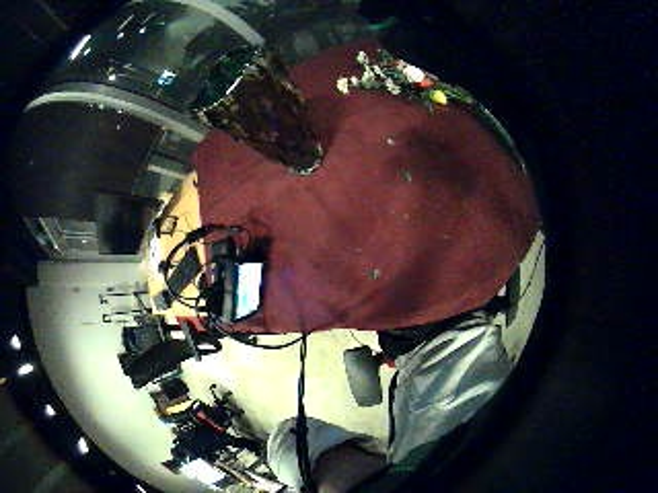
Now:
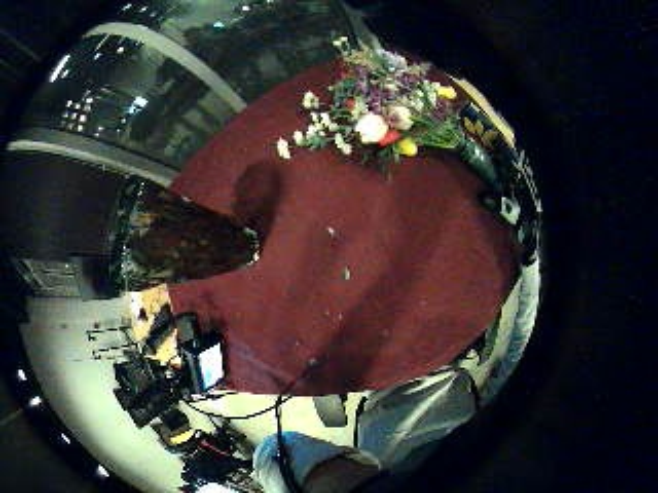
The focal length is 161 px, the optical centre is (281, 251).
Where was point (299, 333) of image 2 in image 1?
[359, 240]
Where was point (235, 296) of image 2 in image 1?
[286, 209]
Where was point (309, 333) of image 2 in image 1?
[371, 239]
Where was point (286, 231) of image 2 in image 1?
[347, 142]
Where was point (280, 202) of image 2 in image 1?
[339, 122]
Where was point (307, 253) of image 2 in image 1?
[368, 160]
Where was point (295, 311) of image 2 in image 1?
[356, 214]
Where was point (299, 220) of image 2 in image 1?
[359, 135]
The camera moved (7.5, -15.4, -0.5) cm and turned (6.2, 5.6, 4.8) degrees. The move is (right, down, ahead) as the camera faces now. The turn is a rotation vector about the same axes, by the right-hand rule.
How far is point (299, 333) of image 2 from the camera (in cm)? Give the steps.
In image 1: (359, 240)
Lens distortion: too large to triangulate
Estimated depth ~ 27.6 cm
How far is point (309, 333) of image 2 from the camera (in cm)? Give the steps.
In image 1: (371, 239)
Lens distortion: too large to triangulate
Estimated depth ~ 26.8 cm
